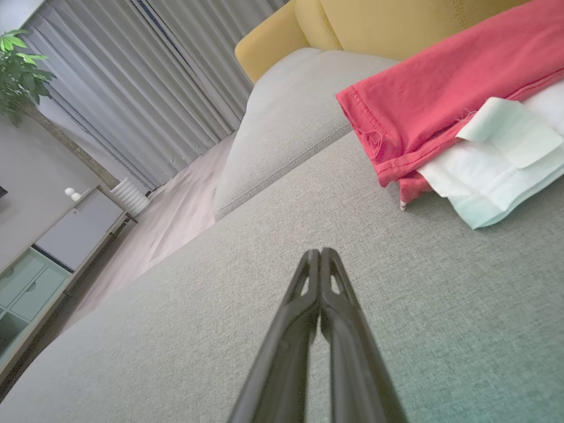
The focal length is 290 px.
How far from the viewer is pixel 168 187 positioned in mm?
3495

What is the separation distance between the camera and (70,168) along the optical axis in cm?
315.0

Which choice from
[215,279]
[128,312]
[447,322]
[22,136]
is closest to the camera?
[447,322]

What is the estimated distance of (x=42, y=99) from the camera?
335.6cm

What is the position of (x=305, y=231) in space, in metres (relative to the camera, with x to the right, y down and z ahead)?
(0.021, 0.018, 0.257)

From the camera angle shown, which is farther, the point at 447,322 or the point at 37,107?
the point at 37,107

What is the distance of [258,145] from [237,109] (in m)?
3.136

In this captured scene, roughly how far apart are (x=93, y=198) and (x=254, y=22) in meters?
2.364

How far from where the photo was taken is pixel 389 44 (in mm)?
742

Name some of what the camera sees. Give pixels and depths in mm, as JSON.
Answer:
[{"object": "white fabric", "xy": [557, 153], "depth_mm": 137}, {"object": "red garment", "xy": [469, 77], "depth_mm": 194}, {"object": "grey sofa seat", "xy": [469, 323], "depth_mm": 124}]

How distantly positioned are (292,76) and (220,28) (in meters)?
2.459

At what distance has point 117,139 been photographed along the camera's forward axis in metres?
3.790

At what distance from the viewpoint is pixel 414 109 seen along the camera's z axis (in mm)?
216

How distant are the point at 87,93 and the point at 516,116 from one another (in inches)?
168.45

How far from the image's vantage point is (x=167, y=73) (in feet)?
11.348

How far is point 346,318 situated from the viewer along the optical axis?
70 mm

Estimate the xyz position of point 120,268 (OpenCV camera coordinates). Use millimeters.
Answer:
(-1156, 418, 2198)

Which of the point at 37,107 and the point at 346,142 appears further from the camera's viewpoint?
the point at 37,107
